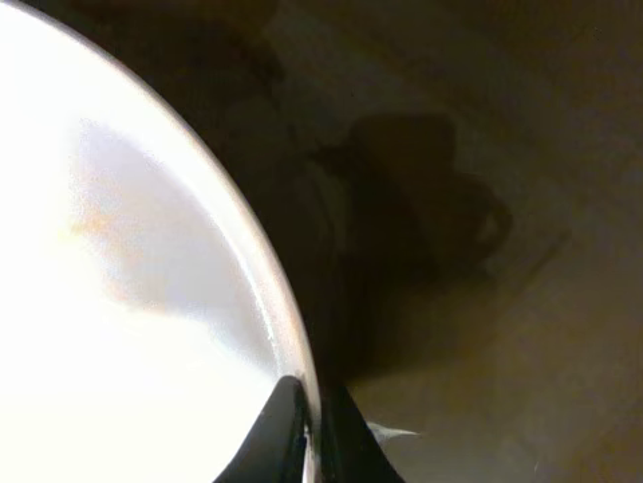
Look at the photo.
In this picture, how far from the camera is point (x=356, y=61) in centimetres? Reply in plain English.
Point (x=356, y=61) sits 9.3cm from the camera.
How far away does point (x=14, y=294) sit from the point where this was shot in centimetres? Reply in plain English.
Point (x=14, y=294) is at a depth of 10.7cm.
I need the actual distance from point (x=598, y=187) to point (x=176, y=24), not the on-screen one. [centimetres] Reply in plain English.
Point (x=598, y=187) and point (x=176, y=24) are 9.8cm apart.
